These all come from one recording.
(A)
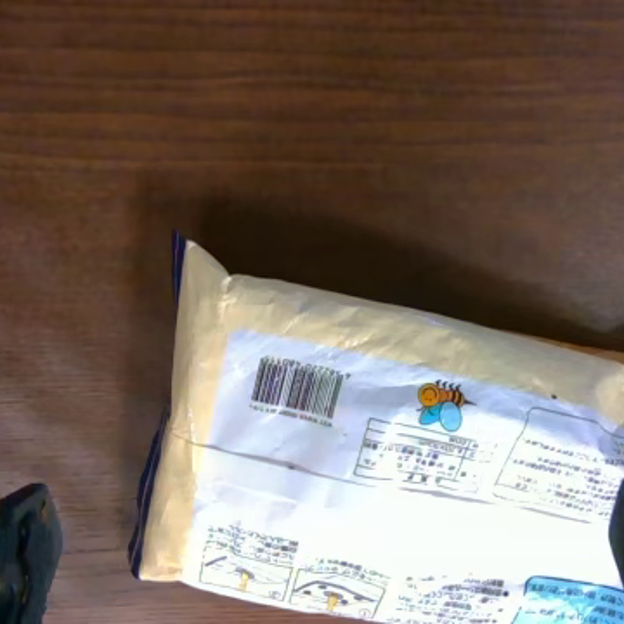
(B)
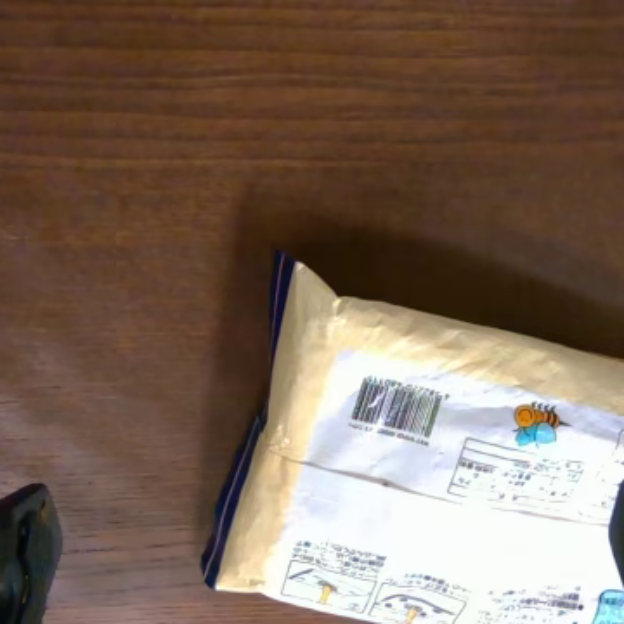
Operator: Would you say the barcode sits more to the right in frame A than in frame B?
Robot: no
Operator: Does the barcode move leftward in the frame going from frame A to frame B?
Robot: no
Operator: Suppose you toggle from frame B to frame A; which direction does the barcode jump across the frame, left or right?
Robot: left
